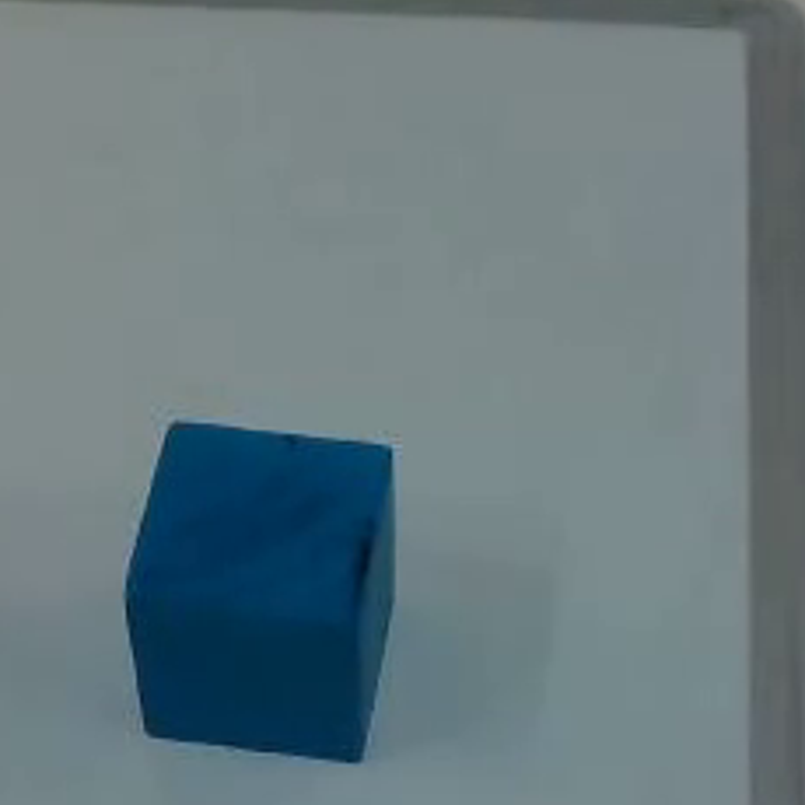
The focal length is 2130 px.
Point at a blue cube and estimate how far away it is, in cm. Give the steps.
Position in the image: (264, 544)
Edge pixels: (240, 748), (279, 436)
Apparent size = sqrt((279 - 240)^2 + (748 - 436)^2) = 314 px
Real size ≈ 6.9 cm
Depth = focal length * real size / apparent size = 2130 * 6.9 / 314 = 46.8 cm
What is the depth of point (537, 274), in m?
0.561
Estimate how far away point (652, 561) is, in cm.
49.7
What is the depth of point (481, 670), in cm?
47.9
